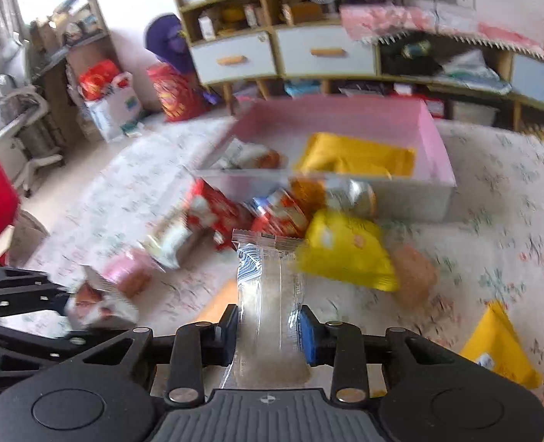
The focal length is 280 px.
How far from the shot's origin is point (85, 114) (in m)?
1.55

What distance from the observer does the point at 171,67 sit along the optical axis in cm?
123.0

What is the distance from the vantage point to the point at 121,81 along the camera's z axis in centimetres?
137.5

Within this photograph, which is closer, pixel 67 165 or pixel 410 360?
pixel 410 360

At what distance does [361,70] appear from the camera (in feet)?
3.12

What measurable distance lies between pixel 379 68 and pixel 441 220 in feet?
3.06

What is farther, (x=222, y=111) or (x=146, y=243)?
(x=222, y=111)

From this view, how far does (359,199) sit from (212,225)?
0.435 feet

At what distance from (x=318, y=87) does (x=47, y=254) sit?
3.692ft

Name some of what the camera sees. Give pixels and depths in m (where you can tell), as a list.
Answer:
- clear-wrapped pale bar (268, 287)
- yellow bag (345, 252): 0.185 m

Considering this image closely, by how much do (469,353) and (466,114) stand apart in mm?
1151

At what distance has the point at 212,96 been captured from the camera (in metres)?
1.30

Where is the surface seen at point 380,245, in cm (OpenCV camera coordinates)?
(7.9, 1.7, 19.6)

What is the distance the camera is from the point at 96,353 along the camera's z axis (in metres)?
0.07

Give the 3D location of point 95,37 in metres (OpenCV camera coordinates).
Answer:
(-1.136, -1.228, 1.311)

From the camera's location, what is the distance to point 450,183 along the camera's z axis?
0.21 metres

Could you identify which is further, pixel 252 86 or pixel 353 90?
pixel 252 86

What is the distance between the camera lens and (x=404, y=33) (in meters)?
0.78
